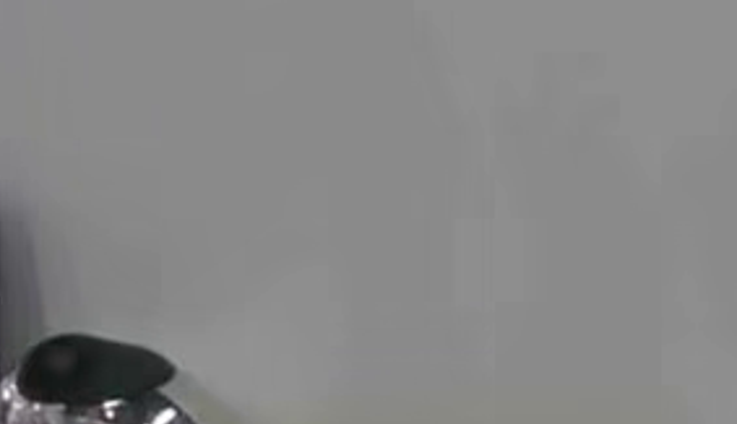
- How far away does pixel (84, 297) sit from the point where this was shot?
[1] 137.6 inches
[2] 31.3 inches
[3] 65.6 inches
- 2
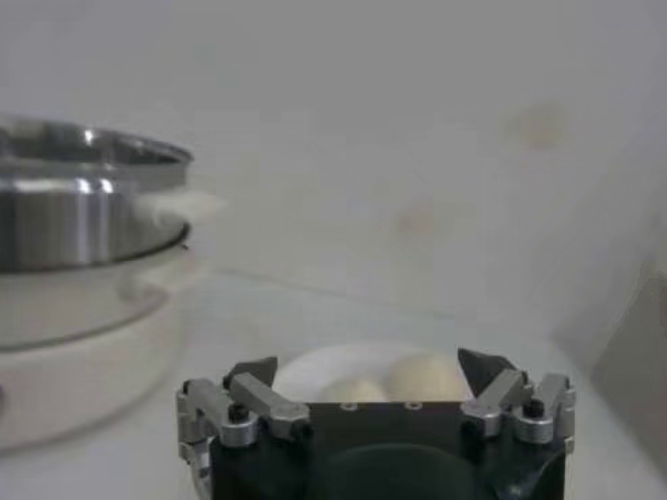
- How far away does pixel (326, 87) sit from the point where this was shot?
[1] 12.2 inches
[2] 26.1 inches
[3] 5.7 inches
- 2
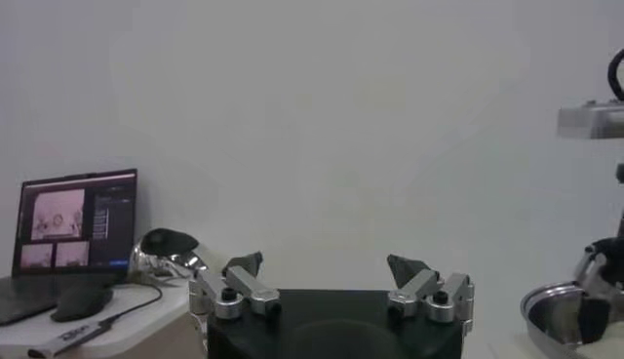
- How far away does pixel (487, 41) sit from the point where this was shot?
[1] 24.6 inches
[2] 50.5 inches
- 1
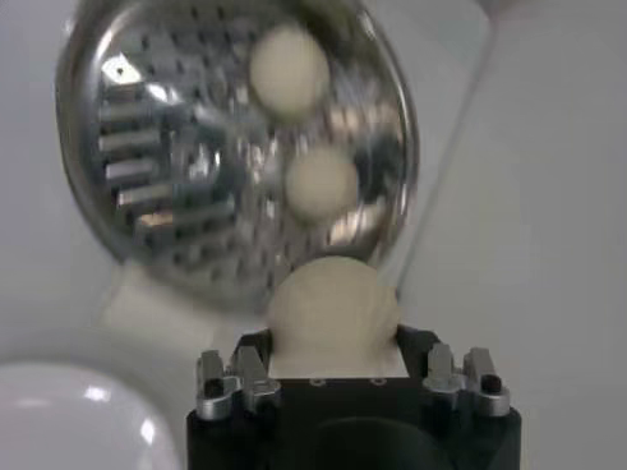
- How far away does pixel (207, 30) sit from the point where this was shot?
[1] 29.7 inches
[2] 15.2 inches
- 2
